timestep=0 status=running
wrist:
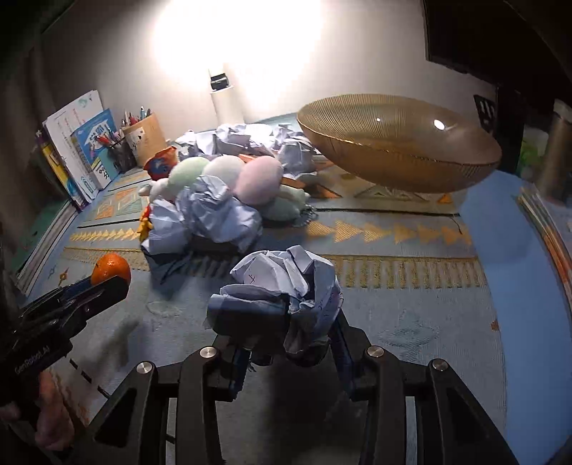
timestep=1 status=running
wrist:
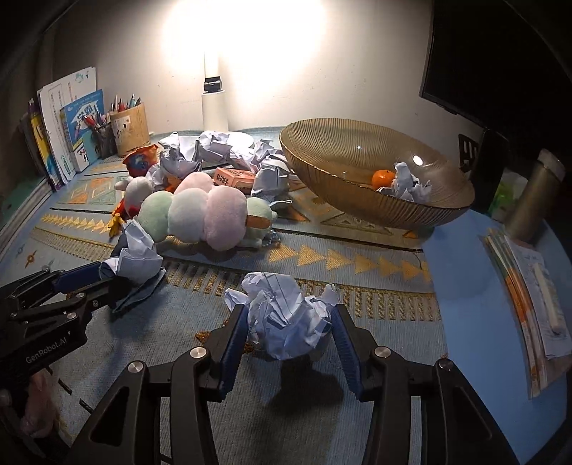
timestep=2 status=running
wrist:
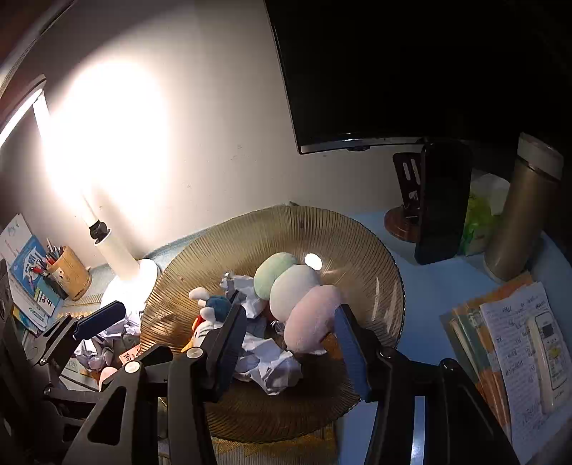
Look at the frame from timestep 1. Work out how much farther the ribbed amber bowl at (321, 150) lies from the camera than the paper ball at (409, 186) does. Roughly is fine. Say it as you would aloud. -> Ten centimetres
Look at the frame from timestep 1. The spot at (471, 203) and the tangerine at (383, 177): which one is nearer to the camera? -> The spot at (471, 203)
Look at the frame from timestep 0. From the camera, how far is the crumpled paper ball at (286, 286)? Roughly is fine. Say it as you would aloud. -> Eight centimetres
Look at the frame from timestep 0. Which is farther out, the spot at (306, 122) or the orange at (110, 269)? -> The spot at (306, 122)
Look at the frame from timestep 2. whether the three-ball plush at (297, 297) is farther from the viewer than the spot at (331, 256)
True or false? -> False
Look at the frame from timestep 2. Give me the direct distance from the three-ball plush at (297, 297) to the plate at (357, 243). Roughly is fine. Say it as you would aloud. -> Ten centimetres
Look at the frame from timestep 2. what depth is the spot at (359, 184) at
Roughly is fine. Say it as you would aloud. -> Thirty-three centimetres
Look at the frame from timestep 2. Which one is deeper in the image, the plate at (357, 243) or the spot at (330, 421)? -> The plate at (357, 243)
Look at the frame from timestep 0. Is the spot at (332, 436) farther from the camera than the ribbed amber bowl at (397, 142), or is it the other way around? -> The ribbed amber bowl at (397, 142)
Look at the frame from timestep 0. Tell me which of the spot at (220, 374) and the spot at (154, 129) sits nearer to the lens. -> The spot at (220, 374)
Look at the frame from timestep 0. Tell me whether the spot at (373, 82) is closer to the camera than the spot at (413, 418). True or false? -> False
